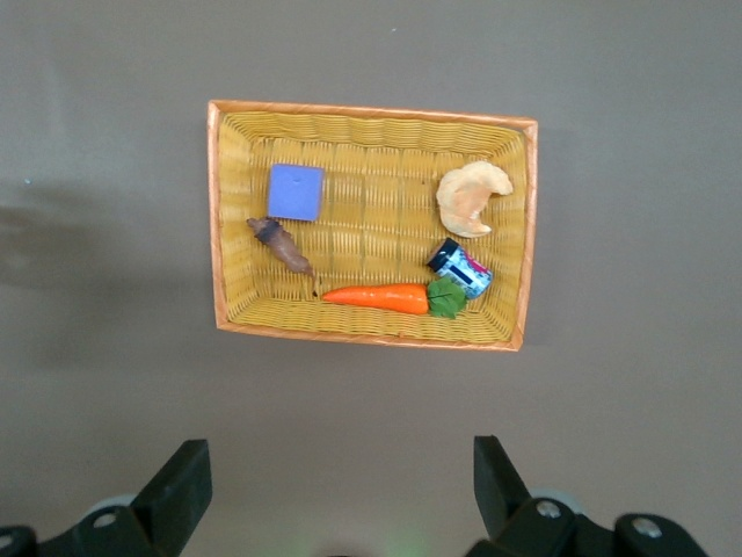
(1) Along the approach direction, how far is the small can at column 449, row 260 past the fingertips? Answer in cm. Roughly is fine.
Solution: 41
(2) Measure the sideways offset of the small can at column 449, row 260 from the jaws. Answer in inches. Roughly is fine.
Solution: right: 4
